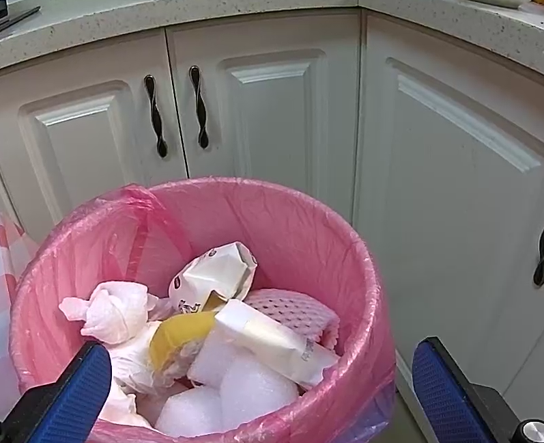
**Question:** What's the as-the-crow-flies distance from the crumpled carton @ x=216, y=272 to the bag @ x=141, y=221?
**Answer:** 7.7 cm

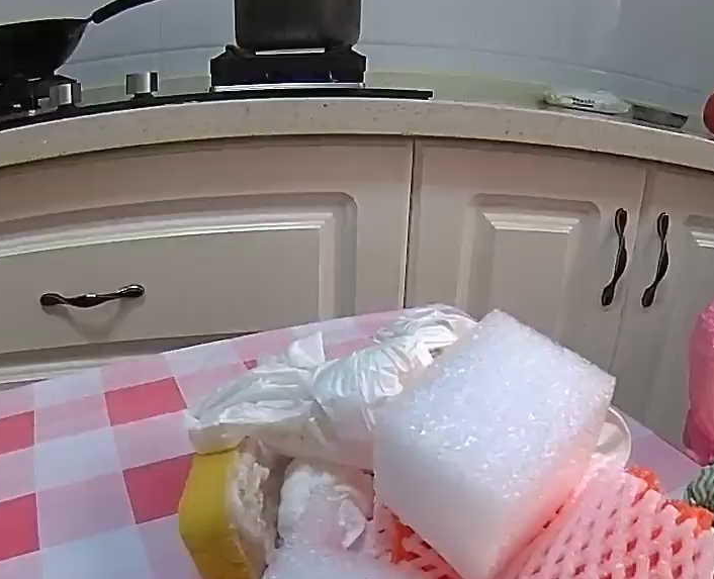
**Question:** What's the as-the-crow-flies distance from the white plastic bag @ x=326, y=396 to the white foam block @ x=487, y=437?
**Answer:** 11.1 cm

